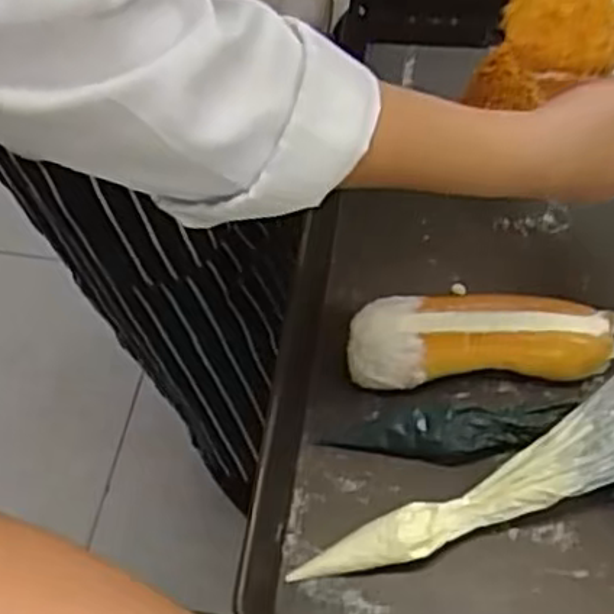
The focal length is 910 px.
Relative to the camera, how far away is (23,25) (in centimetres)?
39.1

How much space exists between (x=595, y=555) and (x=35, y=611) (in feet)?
1.301

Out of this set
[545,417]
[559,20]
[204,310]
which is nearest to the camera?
[559,20]

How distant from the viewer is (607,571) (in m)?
0.581

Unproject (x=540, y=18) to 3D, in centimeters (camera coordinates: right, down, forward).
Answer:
(13.8, -16.9, 55.0)

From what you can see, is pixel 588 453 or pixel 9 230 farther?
pixel 9 230

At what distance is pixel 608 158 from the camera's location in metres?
0.494

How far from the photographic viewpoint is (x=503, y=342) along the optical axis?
64.4cm

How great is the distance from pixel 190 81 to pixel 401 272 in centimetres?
34.2

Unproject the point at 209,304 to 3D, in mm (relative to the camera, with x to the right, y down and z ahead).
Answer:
(-89, -1, 842)

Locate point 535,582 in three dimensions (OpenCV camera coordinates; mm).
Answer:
(152, 184, 586)

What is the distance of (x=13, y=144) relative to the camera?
1.555 ft

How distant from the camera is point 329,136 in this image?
446mm

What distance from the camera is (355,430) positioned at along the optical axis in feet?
2.110

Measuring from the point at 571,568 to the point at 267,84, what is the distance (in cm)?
36.8

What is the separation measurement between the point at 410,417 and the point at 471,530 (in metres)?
0.089

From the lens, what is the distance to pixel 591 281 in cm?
73.1

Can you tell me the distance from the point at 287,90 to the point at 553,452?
29.0 cm

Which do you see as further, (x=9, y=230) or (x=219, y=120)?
(x=9, y=230)

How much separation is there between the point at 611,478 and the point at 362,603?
0.181 m

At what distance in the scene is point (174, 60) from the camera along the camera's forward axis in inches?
16.14

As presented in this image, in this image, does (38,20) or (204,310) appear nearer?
(38,20)

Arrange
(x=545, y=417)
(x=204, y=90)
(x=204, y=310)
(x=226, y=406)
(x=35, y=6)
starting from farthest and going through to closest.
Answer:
(x=226, y=406) > (x=204, y=310) > (x=545, y=417) > (x=204, y=90) > (x=35, y=6)
